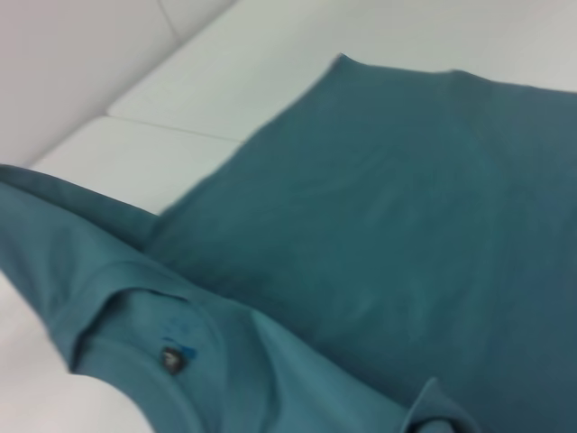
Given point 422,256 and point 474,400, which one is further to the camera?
point 422,256

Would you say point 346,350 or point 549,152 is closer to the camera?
point 346,350

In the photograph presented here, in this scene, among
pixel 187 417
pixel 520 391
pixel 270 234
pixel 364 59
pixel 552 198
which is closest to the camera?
pixel 520 391

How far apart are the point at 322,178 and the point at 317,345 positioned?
0.213 m

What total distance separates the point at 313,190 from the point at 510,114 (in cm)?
21.1

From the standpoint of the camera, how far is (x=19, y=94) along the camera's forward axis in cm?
86.1

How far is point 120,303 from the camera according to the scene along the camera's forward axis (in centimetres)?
43.8

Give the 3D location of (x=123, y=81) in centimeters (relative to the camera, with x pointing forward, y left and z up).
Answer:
(97.9, 30.1, 24.4)

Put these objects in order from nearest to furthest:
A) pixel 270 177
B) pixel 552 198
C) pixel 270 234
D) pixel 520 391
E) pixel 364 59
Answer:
1. pixel 520 391
2. pixel 552 198
3. pixel 270 234
4. pixel 270 177
5. pixel 364 59

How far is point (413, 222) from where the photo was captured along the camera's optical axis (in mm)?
485

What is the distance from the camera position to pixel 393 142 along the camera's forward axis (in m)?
0.584

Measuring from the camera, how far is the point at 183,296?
1.390 feet

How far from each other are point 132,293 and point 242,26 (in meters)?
0.701

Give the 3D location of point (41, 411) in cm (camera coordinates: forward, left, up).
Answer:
(47.9, 21.9, -16.8)

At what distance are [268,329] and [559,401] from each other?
19.1 centimetres

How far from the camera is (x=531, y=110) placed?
0.543 metres

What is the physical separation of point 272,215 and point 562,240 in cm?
26.8

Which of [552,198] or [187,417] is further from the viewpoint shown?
[552,198]

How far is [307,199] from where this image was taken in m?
0.563

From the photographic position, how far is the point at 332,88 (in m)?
0.716

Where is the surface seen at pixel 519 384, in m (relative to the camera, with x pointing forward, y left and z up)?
(0.343, -0.140, -0.103)

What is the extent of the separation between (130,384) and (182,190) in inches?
11.75

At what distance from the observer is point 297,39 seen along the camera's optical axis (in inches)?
34.35
